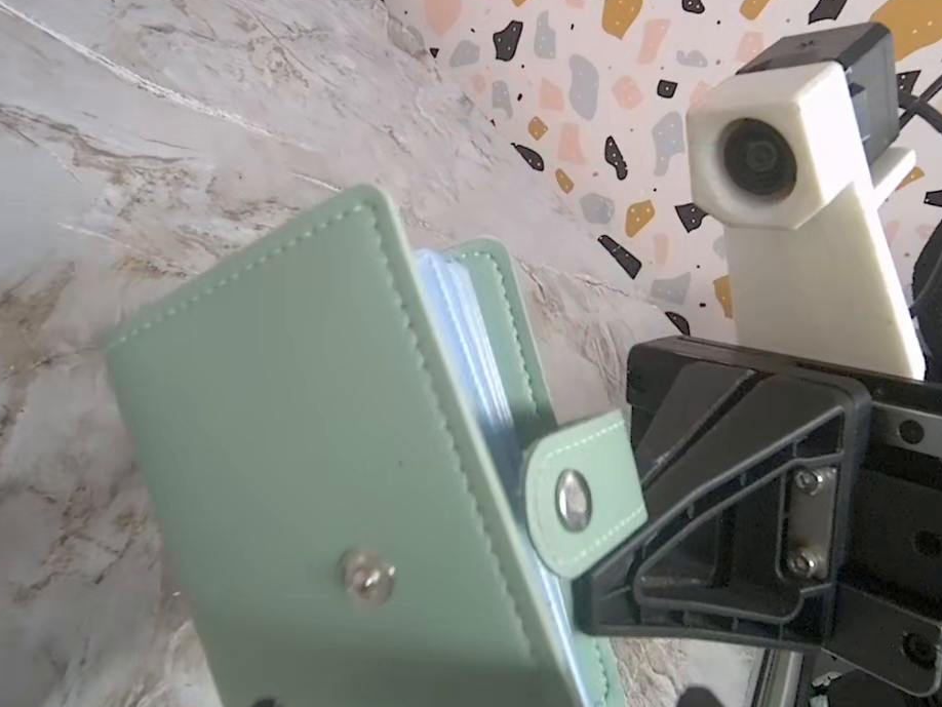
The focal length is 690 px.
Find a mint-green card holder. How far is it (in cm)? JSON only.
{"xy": [352, 550], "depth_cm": 10.8}
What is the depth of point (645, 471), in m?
0.164
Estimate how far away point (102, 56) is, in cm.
42.4
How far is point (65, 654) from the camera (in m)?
0.234
